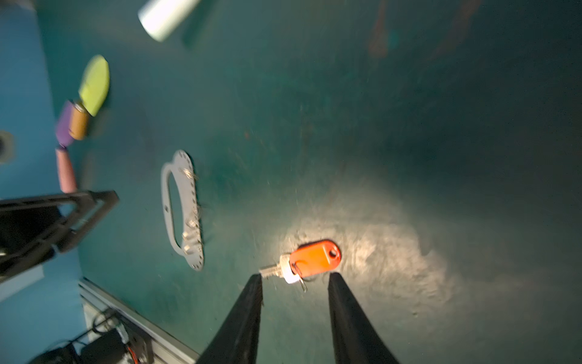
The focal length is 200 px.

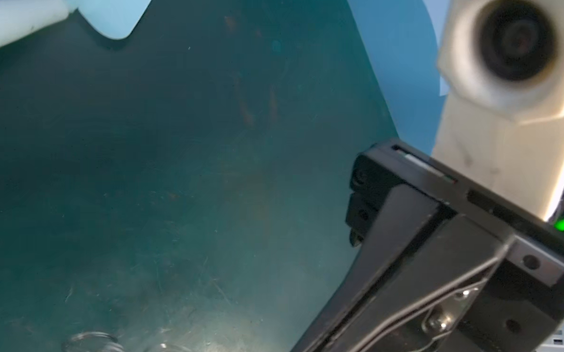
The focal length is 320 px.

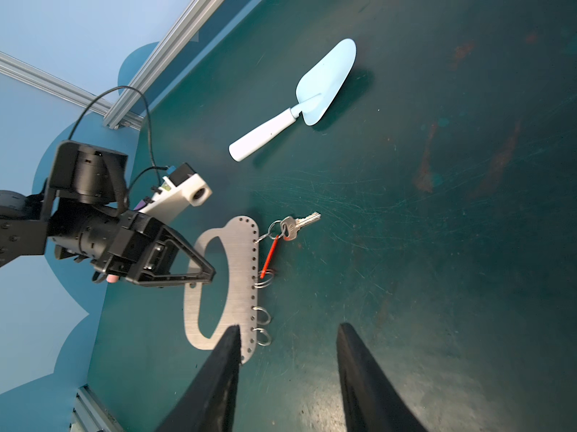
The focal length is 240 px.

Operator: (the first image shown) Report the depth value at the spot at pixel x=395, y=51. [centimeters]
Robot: It's roughly 13.5 centimetres from the lens.
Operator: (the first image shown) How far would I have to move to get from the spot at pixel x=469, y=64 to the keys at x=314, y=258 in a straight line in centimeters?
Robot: About 16.6 centimetres apart.
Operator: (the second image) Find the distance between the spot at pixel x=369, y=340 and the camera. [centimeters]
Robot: Looks like 10.1 centimetres.
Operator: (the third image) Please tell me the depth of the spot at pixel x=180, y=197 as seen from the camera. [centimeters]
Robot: 29.5 centimetres or so.
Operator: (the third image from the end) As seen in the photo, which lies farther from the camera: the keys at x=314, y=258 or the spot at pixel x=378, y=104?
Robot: The keys at x=314, y=258, by depth.
